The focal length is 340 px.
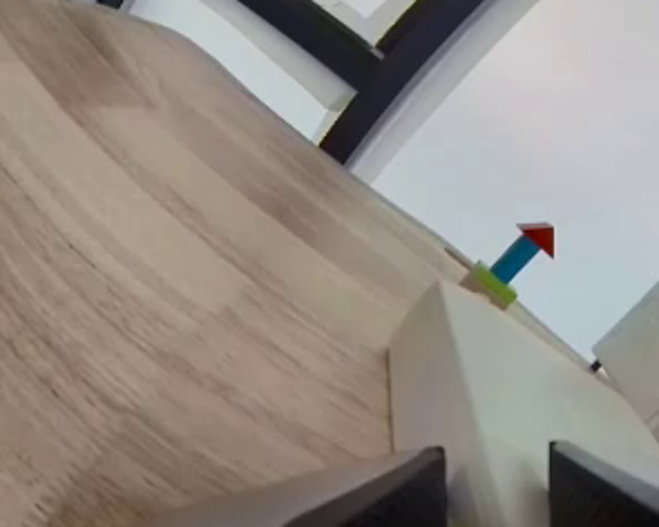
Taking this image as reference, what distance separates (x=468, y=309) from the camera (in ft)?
0.599

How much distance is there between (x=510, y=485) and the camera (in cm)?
8.6

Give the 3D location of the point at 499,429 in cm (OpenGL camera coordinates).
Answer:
(6.1, -6.6, -10.9)

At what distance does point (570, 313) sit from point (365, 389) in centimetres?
89.9

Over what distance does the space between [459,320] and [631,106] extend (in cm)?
91.4

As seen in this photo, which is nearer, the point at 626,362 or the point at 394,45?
the point at 626,362

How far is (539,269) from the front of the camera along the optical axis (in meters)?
0.783

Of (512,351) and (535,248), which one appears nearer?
(512,351)

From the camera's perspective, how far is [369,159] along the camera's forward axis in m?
0.867

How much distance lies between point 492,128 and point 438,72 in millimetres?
192

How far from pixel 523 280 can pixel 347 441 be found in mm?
842

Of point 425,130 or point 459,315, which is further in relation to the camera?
point 425,130

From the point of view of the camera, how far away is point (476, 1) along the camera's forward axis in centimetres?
58.6

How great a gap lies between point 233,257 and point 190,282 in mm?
38

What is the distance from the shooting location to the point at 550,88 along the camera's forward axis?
25.99 inches

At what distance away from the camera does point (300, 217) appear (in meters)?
0.299

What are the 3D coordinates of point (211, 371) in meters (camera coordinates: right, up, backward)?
(-0.048, -0.041, -0.139)

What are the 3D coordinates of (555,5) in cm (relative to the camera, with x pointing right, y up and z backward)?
(48.1, 67.7, -60.1)

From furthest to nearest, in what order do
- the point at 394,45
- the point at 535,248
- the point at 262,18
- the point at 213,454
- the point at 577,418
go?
the point at 262,18 > the point at 394,45 > the point at 535,248 > the point at 577,418 > the point at 213,454

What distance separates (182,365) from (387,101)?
2.371ft

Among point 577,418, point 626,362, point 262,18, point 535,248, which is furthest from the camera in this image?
point 262,18

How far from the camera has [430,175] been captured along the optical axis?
2.707 ft

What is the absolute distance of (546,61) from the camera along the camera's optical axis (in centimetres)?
64.8
